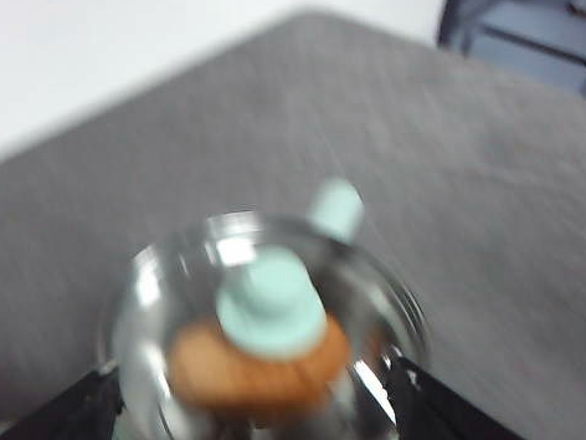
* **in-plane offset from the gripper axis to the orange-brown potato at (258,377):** 0.1 cm to the right / 8.0 cm down
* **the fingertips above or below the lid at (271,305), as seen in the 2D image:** below
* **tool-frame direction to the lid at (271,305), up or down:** down
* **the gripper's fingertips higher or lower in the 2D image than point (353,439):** higher
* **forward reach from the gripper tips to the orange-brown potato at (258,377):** 12.0 cm
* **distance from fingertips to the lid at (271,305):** 11.5 cm
